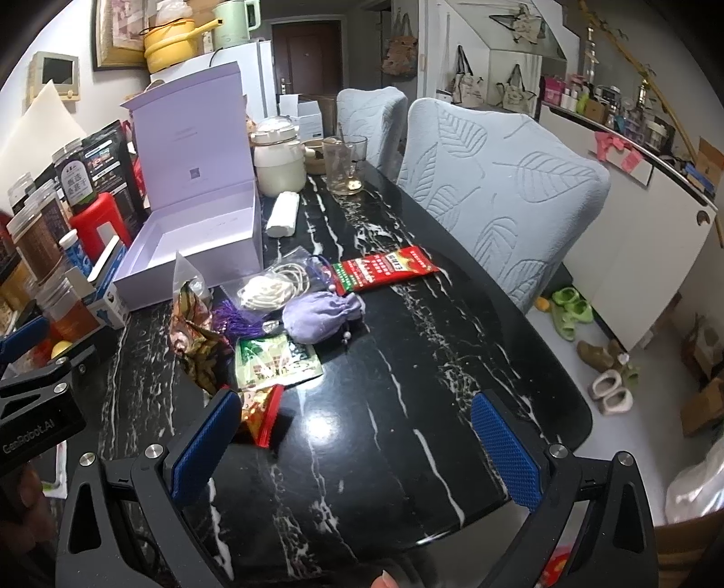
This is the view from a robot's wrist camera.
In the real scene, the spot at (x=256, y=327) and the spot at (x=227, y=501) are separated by 17.4 cm, point to point.
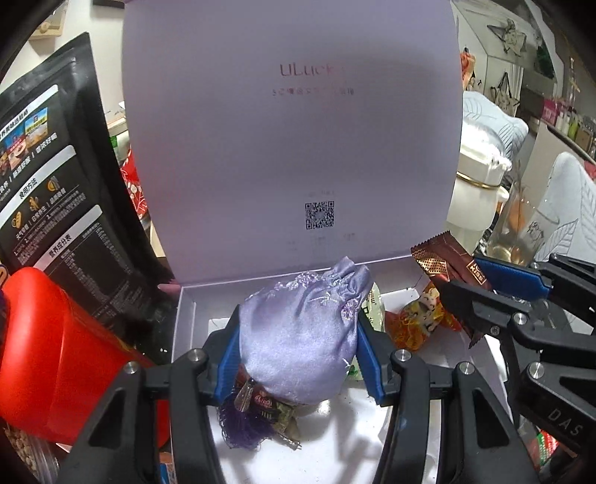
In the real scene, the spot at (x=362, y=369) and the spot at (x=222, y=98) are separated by 14.6 cm, point to point.
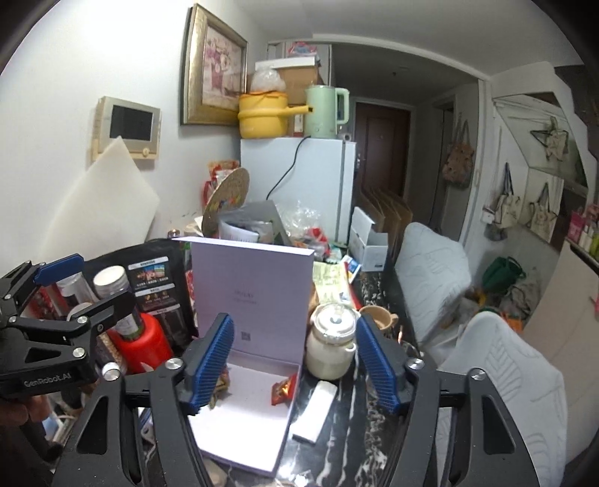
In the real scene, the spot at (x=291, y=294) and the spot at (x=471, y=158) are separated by 203.1 cm, point to point.
